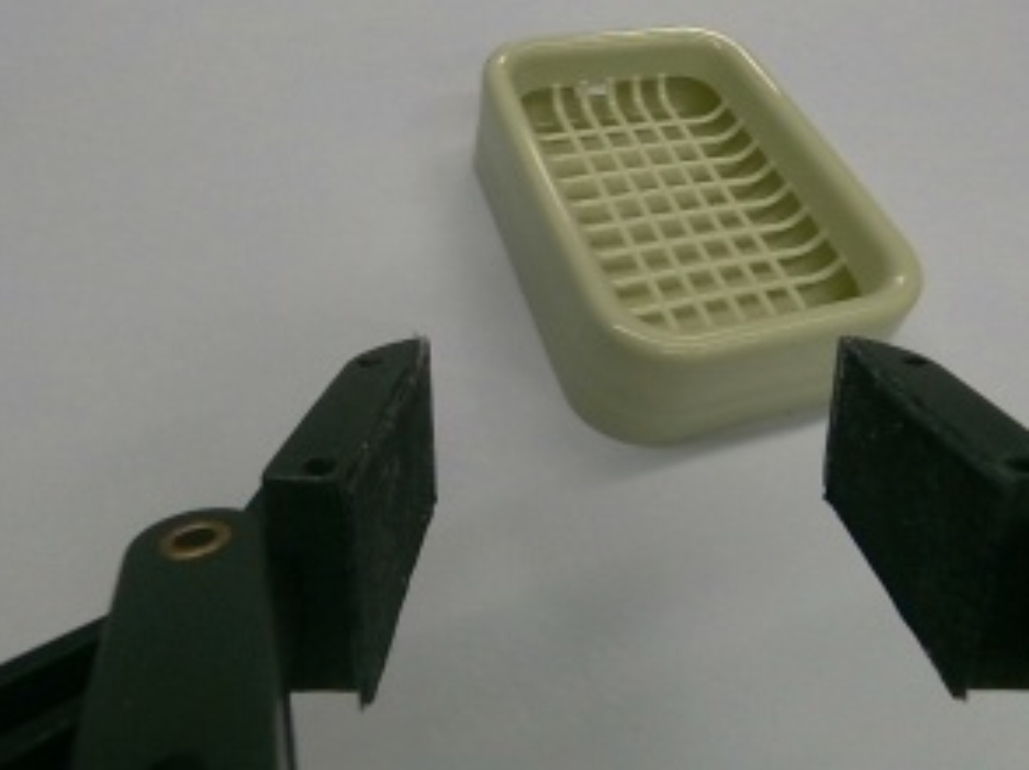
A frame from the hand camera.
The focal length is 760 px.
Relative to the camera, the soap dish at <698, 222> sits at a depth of 20.6 cm.
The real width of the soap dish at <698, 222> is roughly 9.0 cm.
